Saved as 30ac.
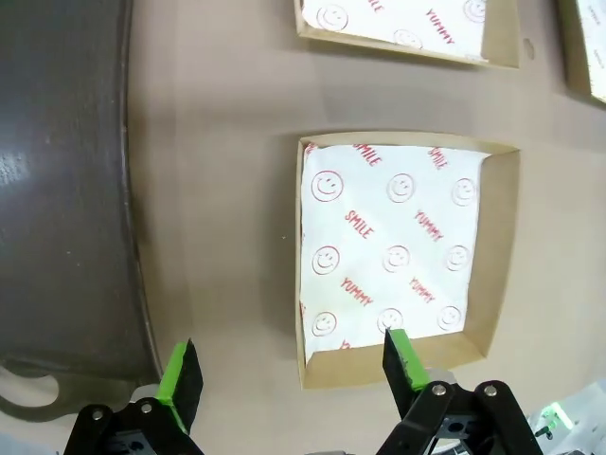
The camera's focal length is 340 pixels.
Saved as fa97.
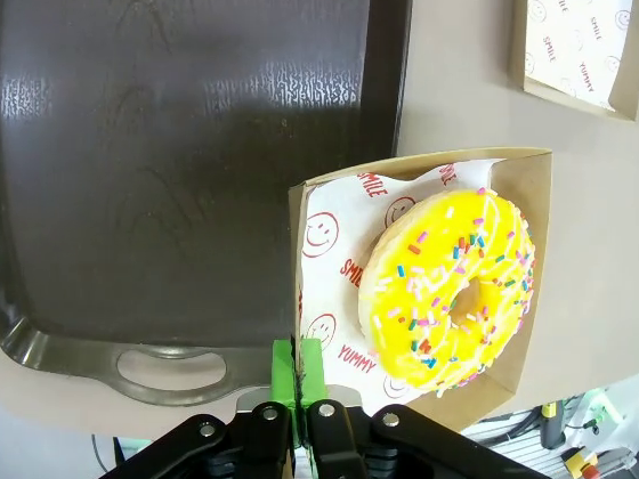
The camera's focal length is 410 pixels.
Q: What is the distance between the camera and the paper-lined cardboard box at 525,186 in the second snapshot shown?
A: 0.187 m.
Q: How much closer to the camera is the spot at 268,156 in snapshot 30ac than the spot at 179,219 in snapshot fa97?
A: 0.073 m.
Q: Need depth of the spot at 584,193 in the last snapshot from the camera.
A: 0.317 m.
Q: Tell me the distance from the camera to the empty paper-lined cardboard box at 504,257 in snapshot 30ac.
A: 0.192 m.
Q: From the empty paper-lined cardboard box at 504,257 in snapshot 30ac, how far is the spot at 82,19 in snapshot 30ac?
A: 0.295 m.
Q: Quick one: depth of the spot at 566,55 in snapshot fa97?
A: 0.260 m.
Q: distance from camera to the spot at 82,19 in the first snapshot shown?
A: 0.143 m.
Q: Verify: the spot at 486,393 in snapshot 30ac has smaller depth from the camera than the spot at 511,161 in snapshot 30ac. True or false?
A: True.
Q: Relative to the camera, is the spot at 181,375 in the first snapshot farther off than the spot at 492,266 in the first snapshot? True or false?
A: False.
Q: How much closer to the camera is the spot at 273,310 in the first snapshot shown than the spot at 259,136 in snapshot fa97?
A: 0.037 m.
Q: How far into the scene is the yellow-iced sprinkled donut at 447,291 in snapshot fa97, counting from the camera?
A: 0.165 m.
